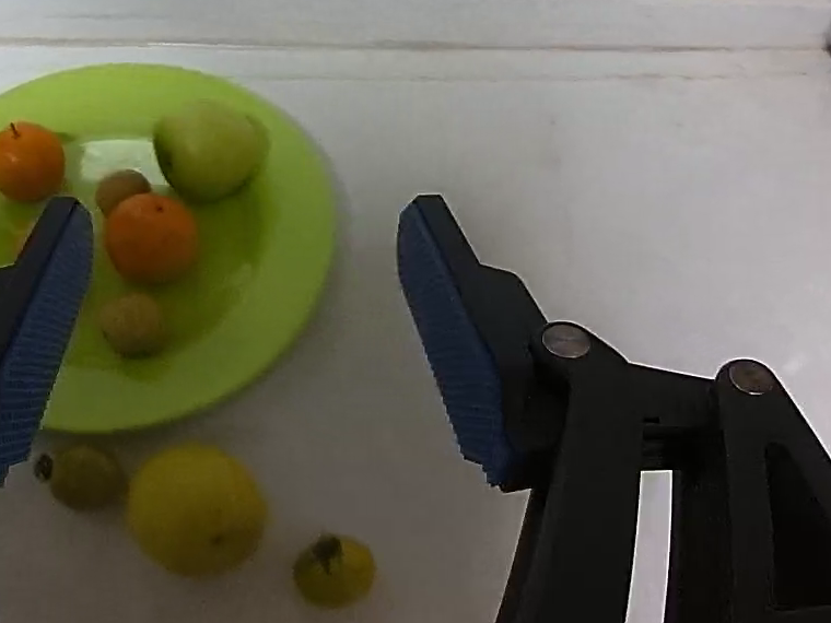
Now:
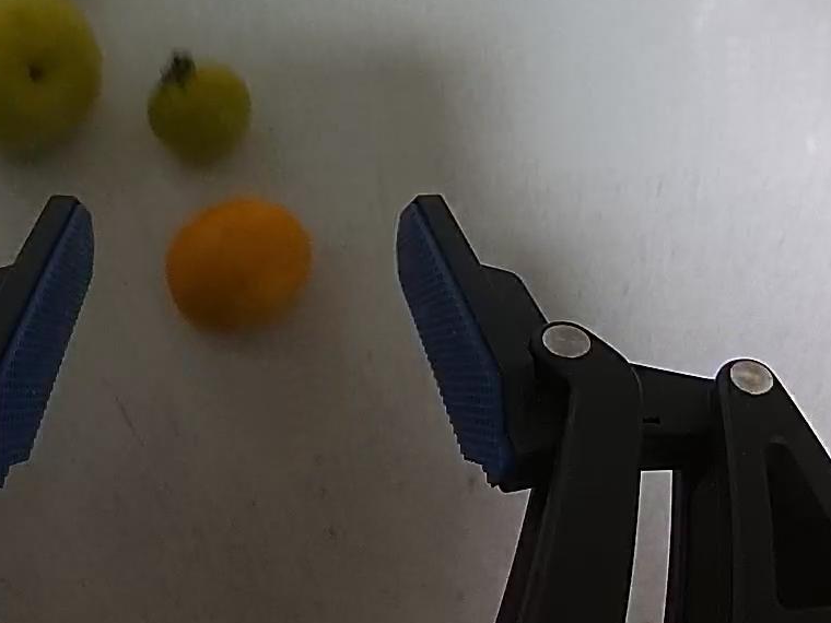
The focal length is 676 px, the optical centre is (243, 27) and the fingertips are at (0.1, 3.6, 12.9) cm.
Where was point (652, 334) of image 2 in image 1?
out of view
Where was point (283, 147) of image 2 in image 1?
[395, 605]
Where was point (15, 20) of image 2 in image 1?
[210, 504]
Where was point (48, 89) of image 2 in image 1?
[221, 550]
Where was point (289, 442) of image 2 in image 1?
out of view
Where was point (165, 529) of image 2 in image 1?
out of view
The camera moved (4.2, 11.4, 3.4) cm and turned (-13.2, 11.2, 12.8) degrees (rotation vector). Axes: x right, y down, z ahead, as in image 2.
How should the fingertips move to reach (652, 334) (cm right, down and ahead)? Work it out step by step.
Match in image 1: out of view, so can't triangulate
Depth ≈ 14.8 cm
Right of the camera ≈ 11.3 cm
Down from the camera ≈ 8.5 cm
From the fingertips = (right, down, depth) − fingertips = (11.3, 8.5, 14.8) − (0.1, 3.6, 12.9) = (11.2, 4.9, 1.9) cm
Would closing now pinch that exact spot? no
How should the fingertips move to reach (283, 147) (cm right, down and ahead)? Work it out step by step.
Match in image 1: (395, 605)
Lens distortion: too large to triangulate
Depth ≈ 19.6 cm
Right of the camera = (x − centre x) × depth / focal length = (283 − 243) × 19.6 / 676 = 1.2 cm
Down from the camera = (y − centre y) × depth / focal length = (147 − 27) × 19.6 / 676 = 3.5 cm
From the fingertips = (right, down, depth) − fingertips = (1.2, 3.5, 19.6) − (0.1, 3.6, 12.9) = (1.1, -0.1, 6.7) cm
Would closing now pinch that exact spot? no
